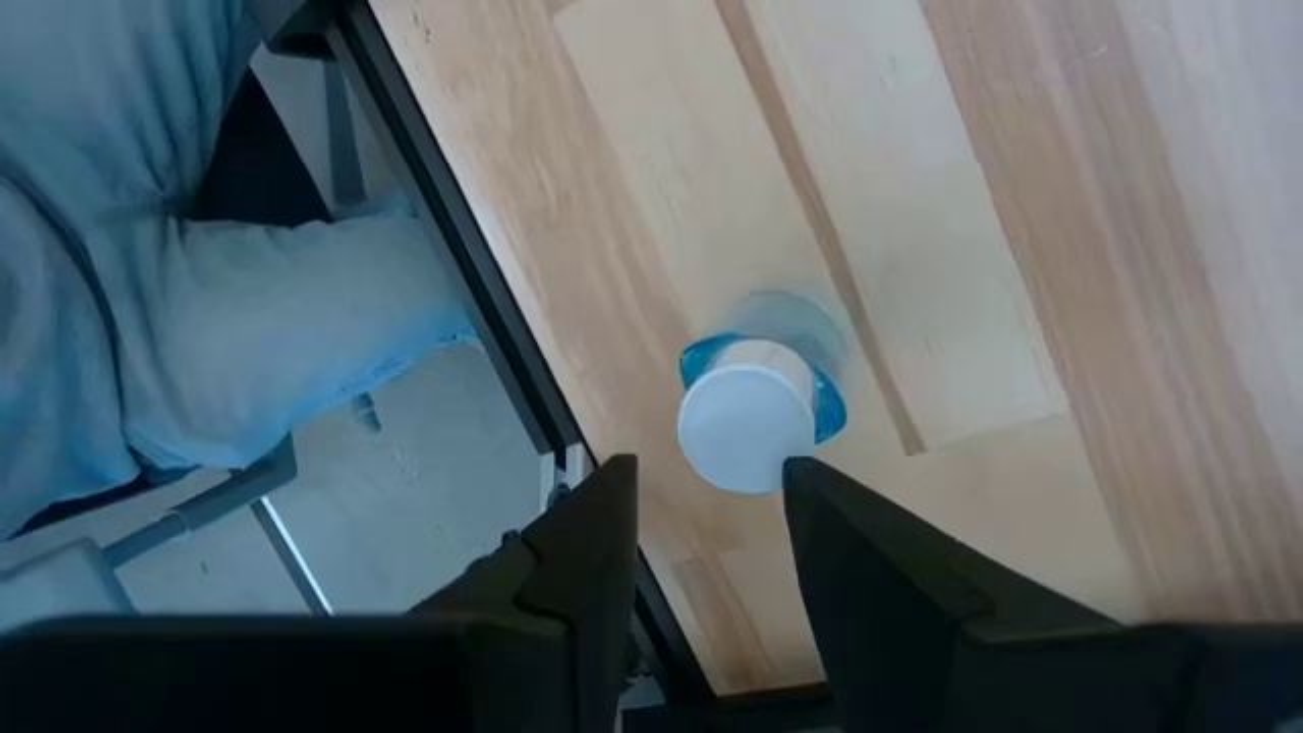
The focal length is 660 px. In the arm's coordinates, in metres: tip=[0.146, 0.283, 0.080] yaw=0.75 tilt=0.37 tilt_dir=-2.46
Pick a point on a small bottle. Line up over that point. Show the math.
Small bottle: pixel (746, 414)
Where the gripper would land: (738, 444)
Gap right in the image ≈ 0.001 m
Gap up in the image ≈ 0.006 m
Image right, in the arm's axes = (cos(yaw), sin(yaw)) = (cos(0.75), sin(0.75)) = (0.732, 0.682)
Image up, in the arm's axes = (-sin(yaw), cos(yaw)) = (-0.682, 0.732)
Move = gap right · image right + gap up · image up = 0.001 · (0.732, 0.682) + 0.006 · (-0.682, 0.732) = (-0.003, 0.005) m
New position = tip + move = (0.146, 0.283) + (-0.003, 0.005) = (0.143, 0.288) m
Distance to move = √((-0.003)² + 0.005²) = 0.006 m
Already lined up (within 0.02 m)? 0.006 < 0.02, so yes
